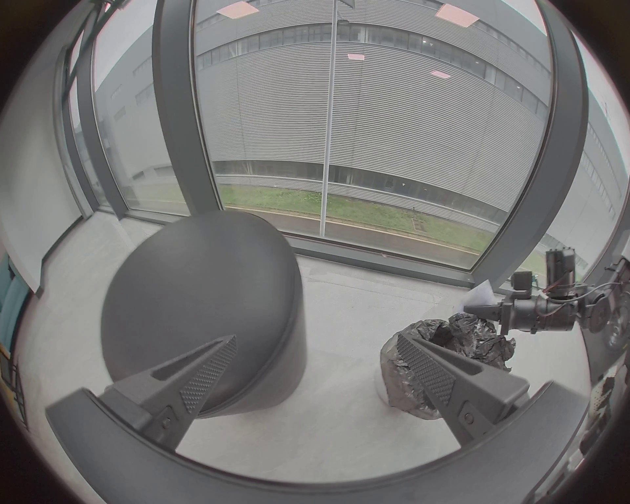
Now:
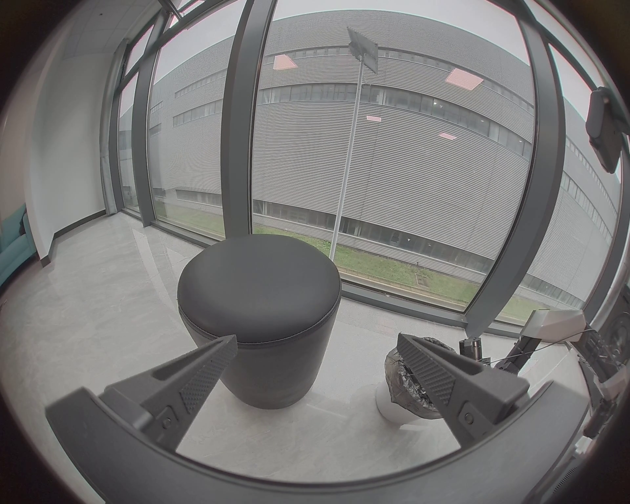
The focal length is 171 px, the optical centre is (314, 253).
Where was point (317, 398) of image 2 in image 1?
[310, 388]
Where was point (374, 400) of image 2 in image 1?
[373, 384]
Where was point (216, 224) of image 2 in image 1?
[183, 201]
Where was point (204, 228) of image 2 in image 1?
[173, 207]
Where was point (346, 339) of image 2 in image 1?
[339, 314]
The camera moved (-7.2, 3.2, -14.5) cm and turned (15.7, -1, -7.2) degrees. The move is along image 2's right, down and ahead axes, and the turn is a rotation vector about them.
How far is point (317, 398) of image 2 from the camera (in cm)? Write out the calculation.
Same point in image 1: (310, 388)
Lens distortion: too large to triangulate
Estimated depth ~ 45.6 cm
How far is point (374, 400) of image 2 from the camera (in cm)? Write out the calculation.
Same point in image 1: (373, 384)
Lens distortion: too large to triangulate
Estimated depth ~ 45.3 cm
